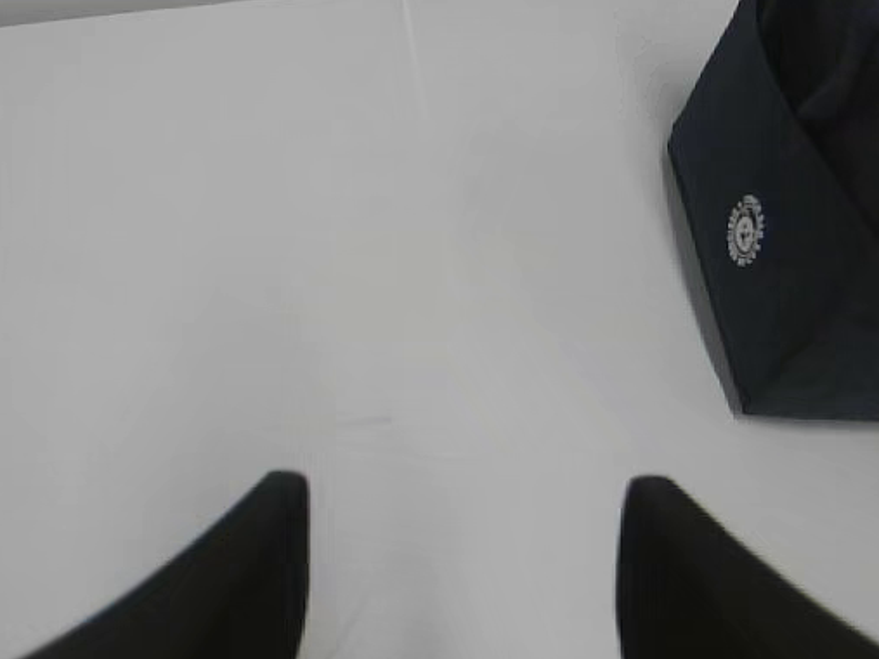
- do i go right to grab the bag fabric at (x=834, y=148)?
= Yes.
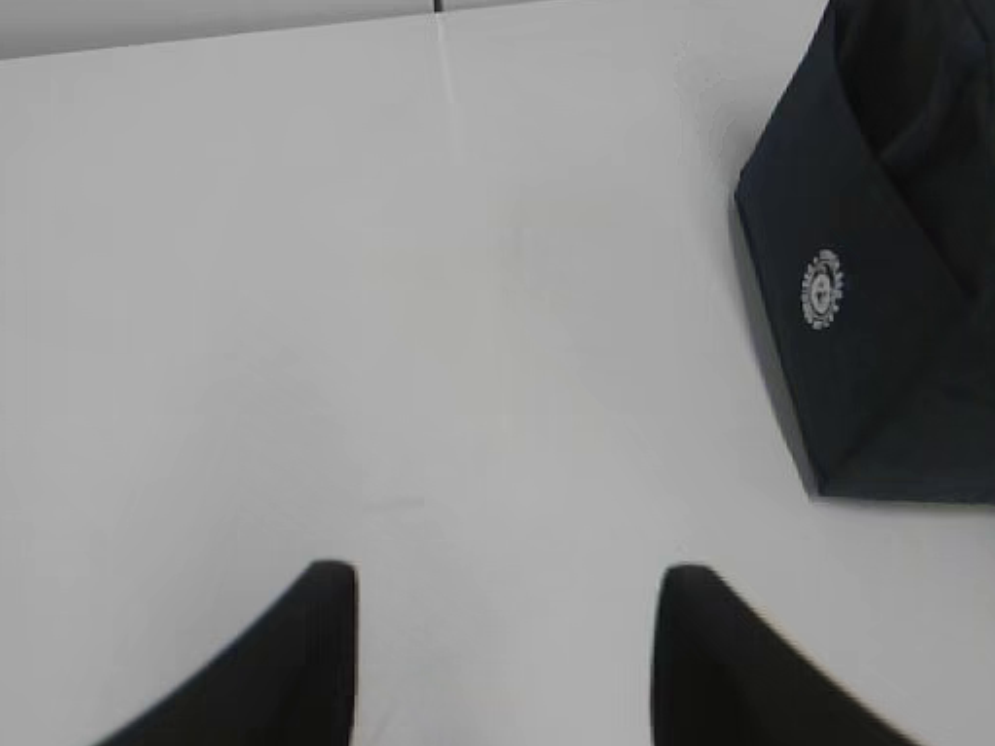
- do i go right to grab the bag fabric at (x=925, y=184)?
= Yes.
